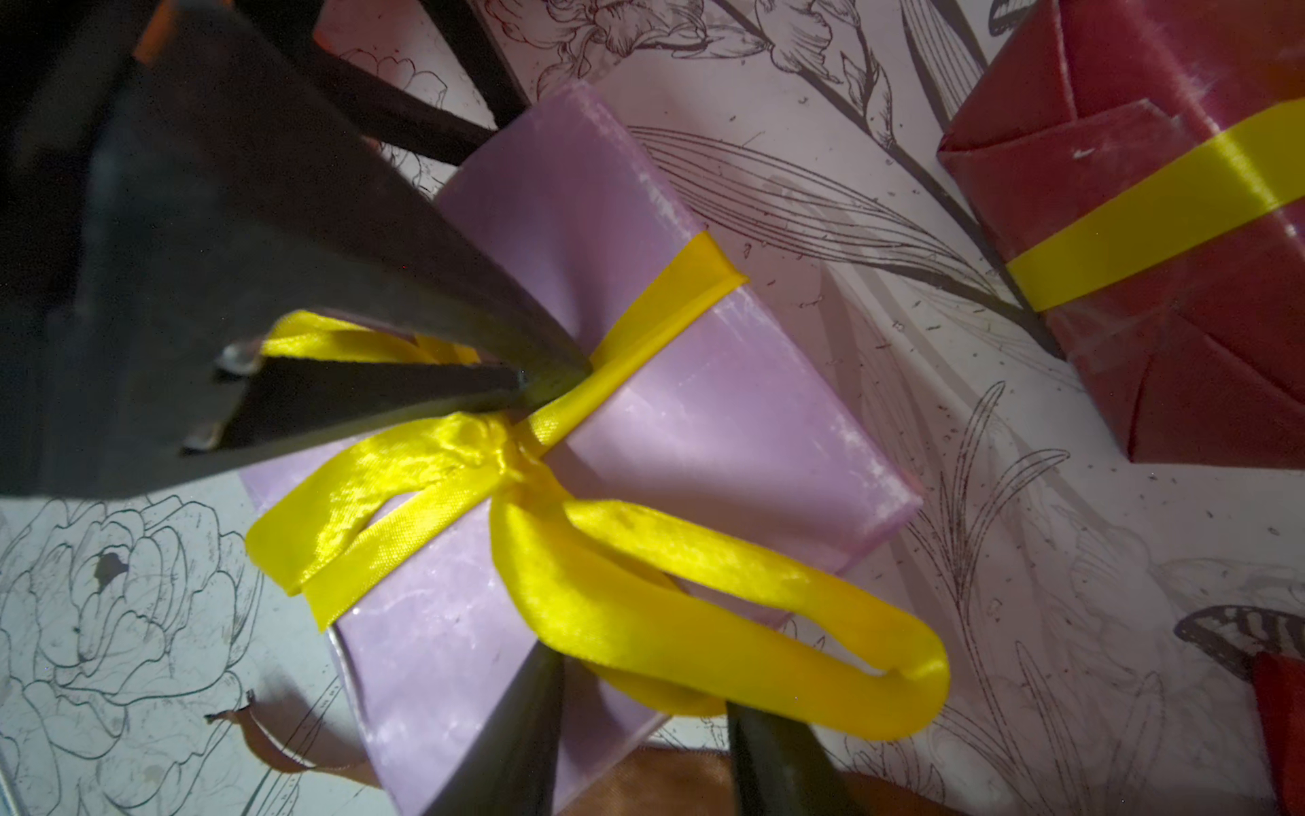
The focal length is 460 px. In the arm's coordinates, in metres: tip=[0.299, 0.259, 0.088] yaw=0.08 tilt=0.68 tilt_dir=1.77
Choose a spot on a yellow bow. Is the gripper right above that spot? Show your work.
Yellow bow: at (707, 615)
Where the gripper would land: (643, 661)
Gap right in the picture: about 0.012 m
Gap up in the picture: about 0.013 m
Picture right, in the arm's axes = (cos(yaw), sin(yaw)) = (cos(0.08), sin(0.08)) = (0.997, 0.080)
Picture up, in the arm's axes = (-sin(yaw), cos(yaw)) = (-0.080, 0.997)
Move = gap right * picture right + gap up * picture up = 0.012 * (0.997, 0.080) + 0.013 * (-0.080, 0.997) = (0.011, 0.014) m
Goal = tip + move = (0.299, 0.259) + (0.011, 0.014) = (0.310, 0.273) m
Distance to move = sqrt(0.011^2 + 0.014^2) = 0.018 m
Lined up (within 0.02 m)? 0.018 < 0.02, so yes
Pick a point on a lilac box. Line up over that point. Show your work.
Lilac box: at (712, 423)
Where the gripper would land: (643, 661)
Gap right in the picture: about 0.015 m
Gap up in the picture: about 0.047 m
Picture right, in the arm's axes = (cos(yaw), sin(yaw)) = (cos(0.08), sin(0.08)) = (0.997, 0.080)
Picture up, in the arm's axes = (-sin(yaw), cos(yaw)) = (-0.080, 0.997)
Move = gap right * picture right + gap up * picture up = 0.015 * (0.997, 0.080) + 0.047 * (-0.080, 0.997) = (0.011, 0.048) m
Goal = tip + move = (0.299, 0.259) + (0.011, 0.048) = (0.310, 0.307) m
Distance to move = sqrt(0.011^2 + 0.048^2) = 0.049 m
Lined up already (within 0.02 m)? 0.049 >= 0.02, so no
